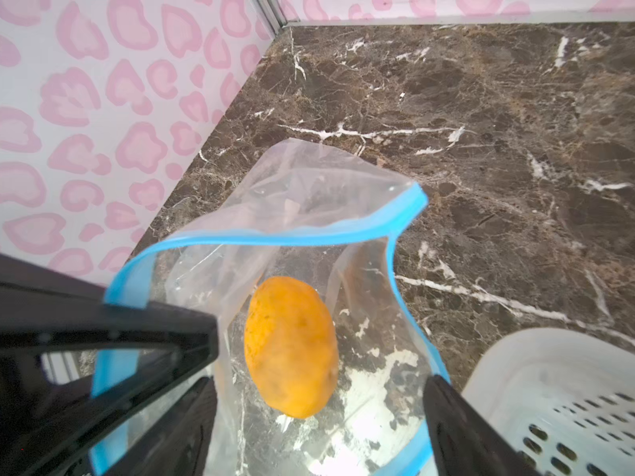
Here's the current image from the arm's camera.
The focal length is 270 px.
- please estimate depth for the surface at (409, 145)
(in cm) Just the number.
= 32.3
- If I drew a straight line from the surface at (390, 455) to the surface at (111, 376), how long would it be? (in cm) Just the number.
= 22.7
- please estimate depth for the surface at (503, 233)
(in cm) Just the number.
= 24.7
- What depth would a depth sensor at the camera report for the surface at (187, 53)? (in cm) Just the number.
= 50.6
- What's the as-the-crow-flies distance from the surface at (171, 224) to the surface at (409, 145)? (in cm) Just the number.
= 40.7
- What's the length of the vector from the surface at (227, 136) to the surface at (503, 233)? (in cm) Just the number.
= 45.5
